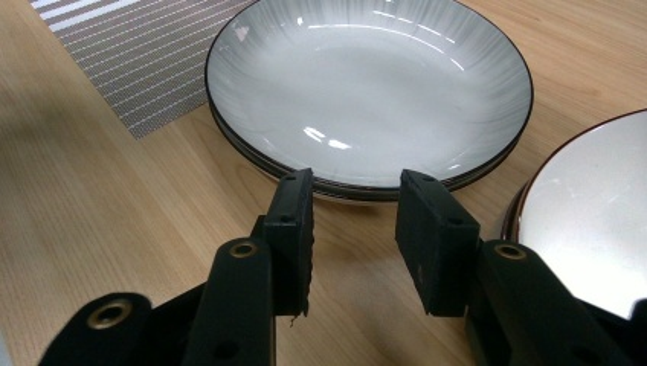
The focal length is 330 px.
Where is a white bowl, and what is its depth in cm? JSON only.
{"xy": [365, 87], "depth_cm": 21.5}
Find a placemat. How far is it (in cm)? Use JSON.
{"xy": [136, 41], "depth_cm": 25.6}
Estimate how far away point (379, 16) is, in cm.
23.8
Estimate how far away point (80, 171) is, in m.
0.19
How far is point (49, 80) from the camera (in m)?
0.23
